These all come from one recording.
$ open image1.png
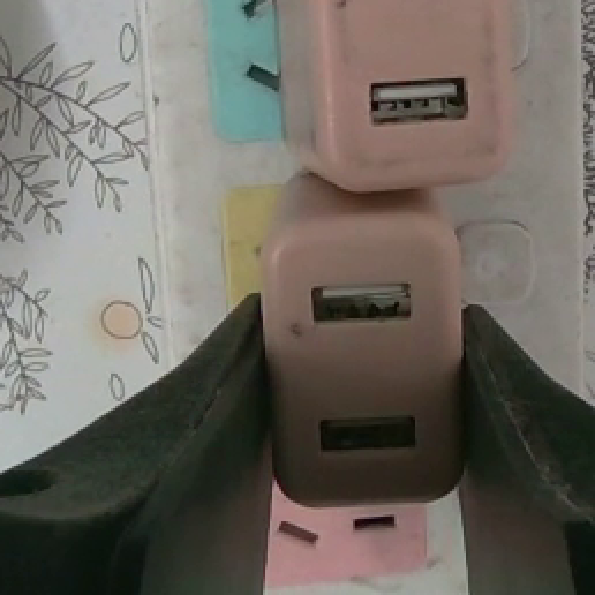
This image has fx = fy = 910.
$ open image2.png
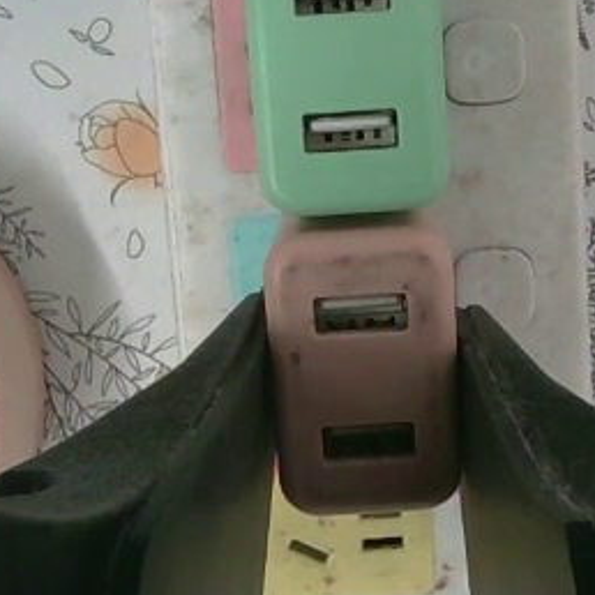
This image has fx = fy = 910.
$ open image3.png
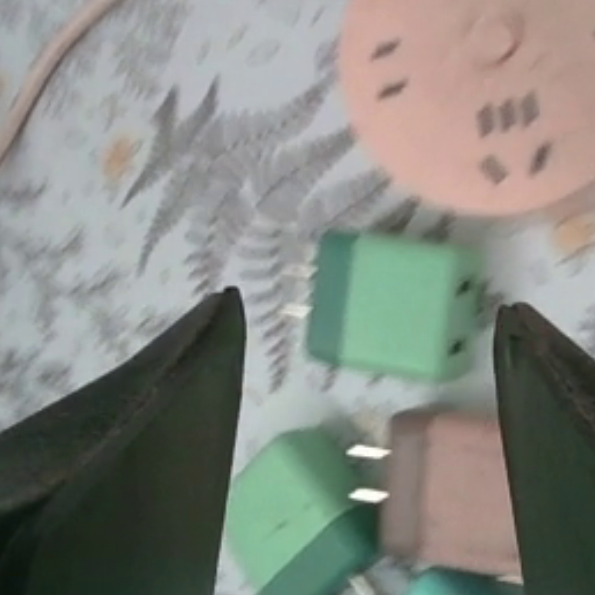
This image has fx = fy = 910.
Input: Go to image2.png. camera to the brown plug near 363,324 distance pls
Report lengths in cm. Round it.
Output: ~12 cm.
